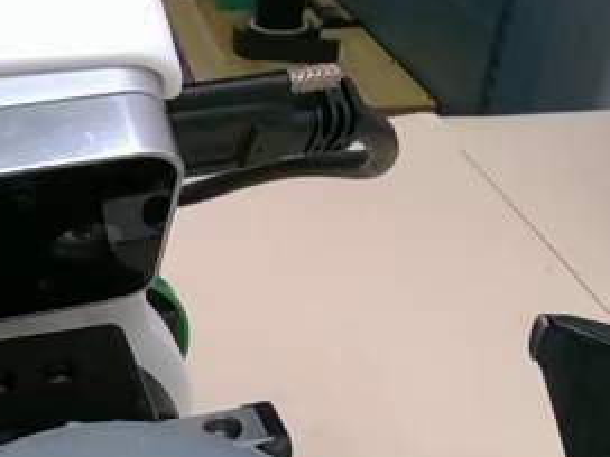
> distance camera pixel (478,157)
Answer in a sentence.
Pixel (478,157) sits about 24.5 in away.
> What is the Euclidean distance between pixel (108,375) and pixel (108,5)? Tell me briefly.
approx 2.1 in
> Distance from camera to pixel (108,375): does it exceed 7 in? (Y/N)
N
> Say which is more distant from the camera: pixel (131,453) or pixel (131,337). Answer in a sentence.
Pixel (131,337) sits farther back.
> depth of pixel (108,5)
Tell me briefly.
Depth: 4.7 in.
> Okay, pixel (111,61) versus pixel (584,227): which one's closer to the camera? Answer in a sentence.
The nearer one is pixel (111,61).
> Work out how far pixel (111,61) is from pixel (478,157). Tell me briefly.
Straight line: 20.6 in.
